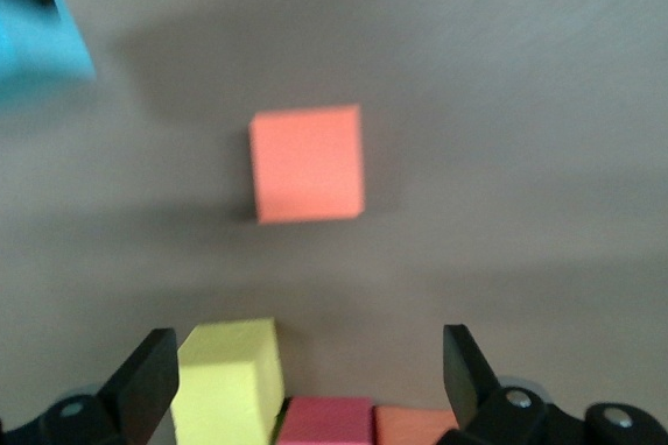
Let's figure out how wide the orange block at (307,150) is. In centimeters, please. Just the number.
6.3
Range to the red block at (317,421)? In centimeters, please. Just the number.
31.0
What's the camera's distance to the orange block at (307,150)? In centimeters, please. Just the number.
25.8
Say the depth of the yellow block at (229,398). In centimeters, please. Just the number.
28.1
